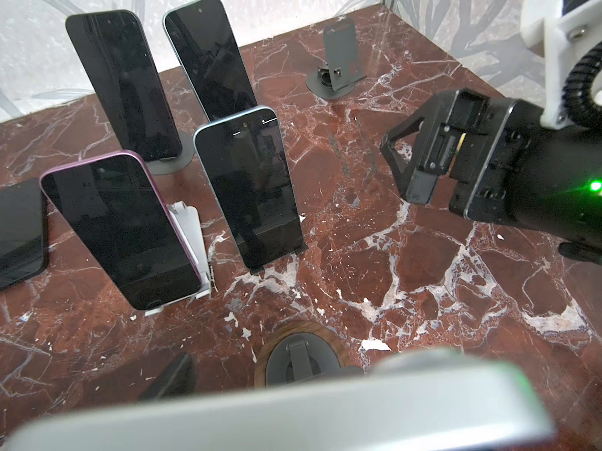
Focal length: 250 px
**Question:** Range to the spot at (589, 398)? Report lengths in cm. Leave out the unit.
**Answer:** 24.3

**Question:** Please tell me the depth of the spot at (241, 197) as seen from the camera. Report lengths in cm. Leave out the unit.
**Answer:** 23.0

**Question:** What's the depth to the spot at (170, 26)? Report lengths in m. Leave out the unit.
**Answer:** 0.257

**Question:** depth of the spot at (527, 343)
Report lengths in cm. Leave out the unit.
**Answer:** 26.4

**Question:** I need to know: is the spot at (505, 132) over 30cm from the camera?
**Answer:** no

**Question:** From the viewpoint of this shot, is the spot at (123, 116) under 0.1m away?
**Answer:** no

